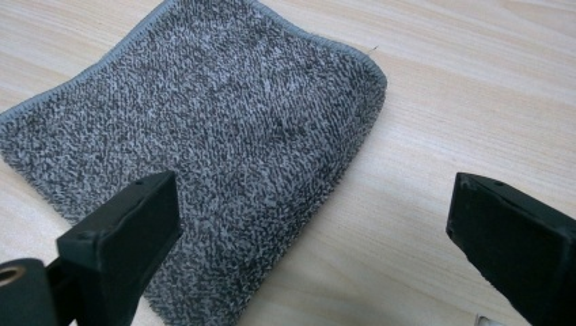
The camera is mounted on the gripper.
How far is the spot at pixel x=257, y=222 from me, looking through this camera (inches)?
roughly 4.6 inches
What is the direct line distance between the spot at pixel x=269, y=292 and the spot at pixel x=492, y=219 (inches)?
roughly 3.4 inches
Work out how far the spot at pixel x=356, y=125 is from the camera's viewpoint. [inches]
roughly 5.3 inches
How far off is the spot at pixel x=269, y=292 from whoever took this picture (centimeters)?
roughly 12.2 centimeters
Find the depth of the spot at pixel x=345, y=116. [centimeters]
roughly 13.5 centimeters
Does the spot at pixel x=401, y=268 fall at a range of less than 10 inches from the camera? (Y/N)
Y
